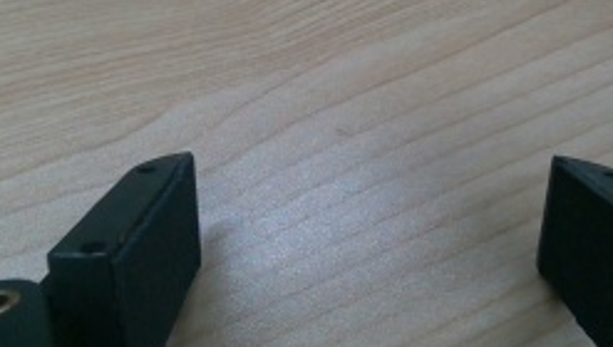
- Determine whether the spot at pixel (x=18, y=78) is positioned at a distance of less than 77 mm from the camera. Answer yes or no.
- no
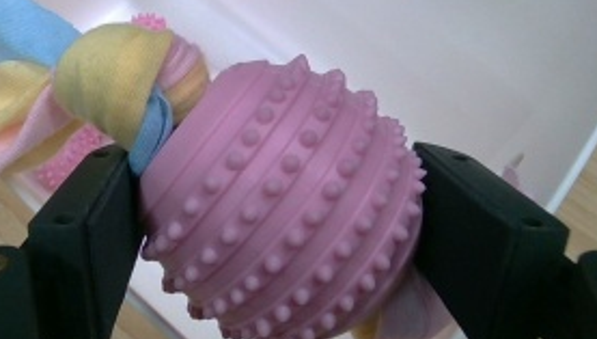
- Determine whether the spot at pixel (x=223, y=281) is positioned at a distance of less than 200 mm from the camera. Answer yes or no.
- yes
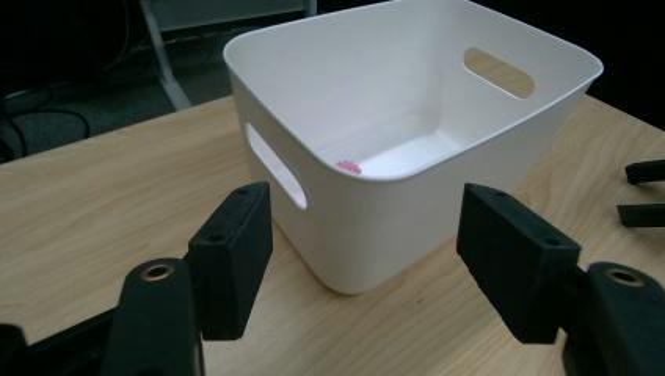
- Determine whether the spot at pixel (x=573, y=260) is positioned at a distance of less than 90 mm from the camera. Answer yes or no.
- yes
